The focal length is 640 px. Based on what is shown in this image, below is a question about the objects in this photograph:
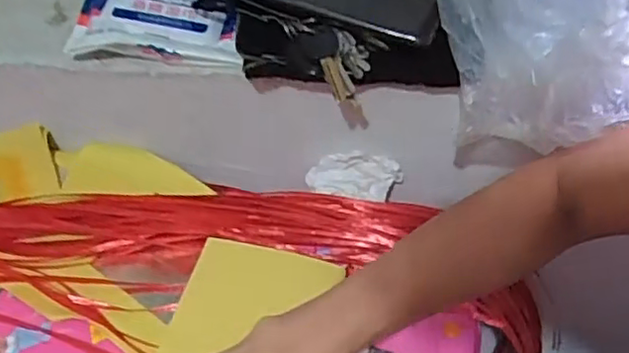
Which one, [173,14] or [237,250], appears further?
[173,14]

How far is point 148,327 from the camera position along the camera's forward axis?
52.8cm

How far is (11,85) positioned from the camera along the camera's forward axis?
1.977ft

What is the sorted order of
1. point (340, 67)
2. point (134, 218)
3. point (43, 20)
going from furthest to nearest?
point (43, 20) > point (134, 218) > point (340, 67)

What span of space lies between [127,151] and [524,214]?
38.6 centimetres

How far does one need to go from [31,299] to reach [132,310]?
3.64 inches

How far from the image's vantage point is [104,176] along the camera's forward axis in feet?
2.014

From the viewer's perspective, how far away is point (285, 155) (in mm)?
592

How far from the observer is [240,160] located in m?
0.609

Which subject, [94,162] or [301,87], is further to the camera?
[94,162]

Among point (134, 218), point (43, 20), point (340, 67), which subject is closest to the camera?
point (340, 67)

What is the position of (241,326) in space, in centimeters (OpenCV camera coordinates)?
(-5.9, 12.2, 52.3)

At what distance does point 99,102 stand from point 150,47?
0.088 m

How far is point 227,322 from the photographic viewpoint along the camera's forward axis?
0.521m

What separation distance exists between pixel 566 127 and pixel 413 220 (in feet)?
0.599

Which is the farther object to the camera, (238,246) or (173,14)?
(173,14)

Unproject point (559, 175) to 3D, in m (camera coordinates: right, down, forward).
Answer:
(0.149, -0.001, 0.384)

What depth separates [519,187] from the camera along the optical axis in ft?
1.304

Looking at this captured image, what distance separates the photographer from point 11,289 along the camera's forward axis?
1.885 ft

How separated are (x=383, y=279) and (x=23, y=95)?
1.334 feet

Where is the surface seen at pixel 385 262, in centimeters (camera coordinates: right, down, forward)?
(4.2, 5.1, 38.0)

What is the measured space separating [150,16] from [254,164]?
0.156 metres

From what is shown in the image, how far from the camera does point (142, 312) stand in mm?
538
